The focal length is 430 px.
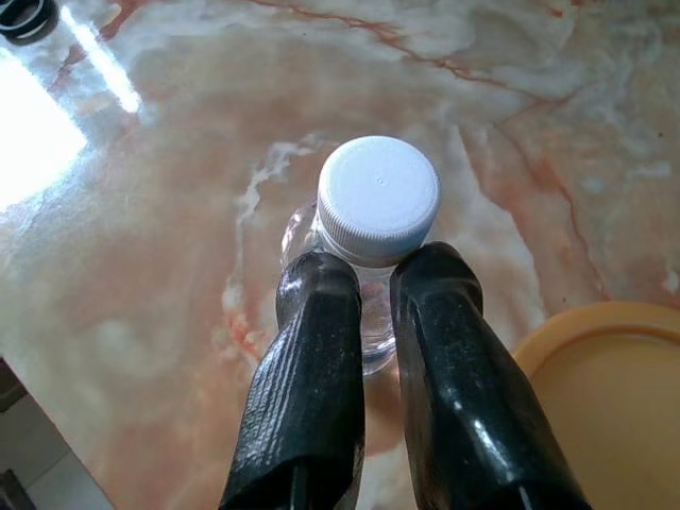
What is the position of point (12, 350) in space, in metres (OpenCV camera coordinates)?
(-0.171, 0.050, 0.221)

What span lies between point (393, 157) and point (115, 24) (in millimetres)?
314

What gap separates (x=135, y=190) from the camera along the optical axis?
258 millimetres

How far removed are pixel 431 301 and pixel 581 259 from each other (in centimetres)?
20.4

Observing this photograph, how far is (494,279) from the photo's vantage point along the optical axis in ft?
0.777

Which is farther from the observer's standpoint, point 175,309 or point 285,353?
point 175,309

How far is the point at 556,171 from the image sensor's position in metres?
0.266

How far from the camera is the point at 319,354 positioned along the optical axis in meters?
0.063

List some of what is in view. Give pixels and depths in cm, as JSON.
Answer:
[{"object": "white cap", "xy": [378, 201], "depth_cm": 9.5}]

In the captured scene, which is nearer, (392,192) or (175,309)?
(392,192)

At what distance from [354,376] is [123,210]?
0.235 metres

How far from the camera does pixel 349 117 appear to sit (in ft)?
0.921

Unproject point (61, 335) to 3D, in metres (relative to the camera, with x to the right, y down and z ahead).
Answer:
(-0.148, 0.043, 0.224)

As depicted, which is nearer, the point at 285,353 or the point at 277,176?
the point at 285,353

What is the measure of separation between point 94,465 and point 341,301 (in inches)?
7.61

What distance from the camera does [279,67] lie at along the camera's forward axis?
0.975ft

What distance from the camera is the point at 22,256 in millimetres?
241

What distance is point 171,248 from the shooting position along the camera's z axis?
9.59 inches
